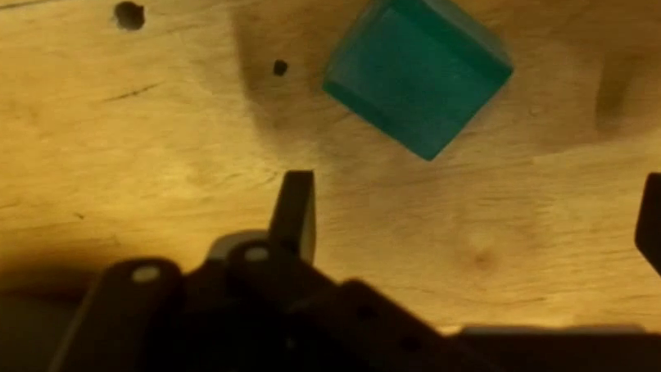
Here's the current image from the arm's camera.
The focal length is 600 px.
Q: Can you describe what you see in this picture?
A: A teal-green block rests on a worn wooden surface with a few dark holes, and parts of a black gripper are visible at the bottom and sides.
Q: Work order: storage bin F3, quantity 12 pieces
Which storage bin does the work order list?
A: Bin F3
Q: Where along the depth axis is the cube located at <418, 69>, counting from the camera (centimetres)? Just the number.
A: 16.1
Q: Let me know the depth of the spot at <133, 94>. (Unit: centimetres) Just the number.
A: 20.8
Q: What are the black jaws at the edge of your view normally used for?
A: They are normally used for gripping and picking up objects.
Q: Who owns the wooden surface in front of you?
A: I can't tell from the photo who owns it.
